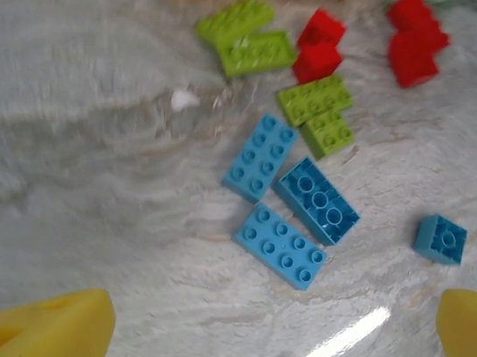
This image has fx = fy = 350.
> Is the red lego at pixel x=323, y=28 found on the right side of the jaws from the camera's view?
Yes.
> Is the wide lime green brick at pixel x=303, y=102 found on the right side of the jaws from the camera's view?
Yes.
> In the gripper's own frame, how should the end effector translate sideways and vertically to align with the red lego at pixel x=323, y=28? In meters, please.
To center the red lego at pixel x=323, y=28 on the tool axis, the gripper moves 0.041 meters to the right and 0.061 meters up.
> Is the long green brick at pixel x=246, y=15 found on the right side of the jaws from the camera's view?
No.
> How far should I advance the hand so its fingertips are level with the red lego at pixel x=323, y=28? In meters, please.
Something like 0.249 meters.
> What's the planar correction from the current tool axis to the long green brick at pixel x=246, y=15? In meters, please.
It's 0.023 meters to the left and 0.071 meters up.
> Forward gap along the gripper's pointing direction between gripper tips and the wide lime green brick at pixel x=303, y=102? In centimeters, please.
22.2 centimeters more.
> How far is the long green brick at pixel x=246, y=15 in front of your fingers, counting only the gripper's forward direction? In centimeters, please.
24.6 centimeters ahead.
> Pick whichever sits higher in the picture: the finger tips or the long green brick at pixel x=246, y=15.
The long green brick at pixel x=246, y=15 is higher in the picture.
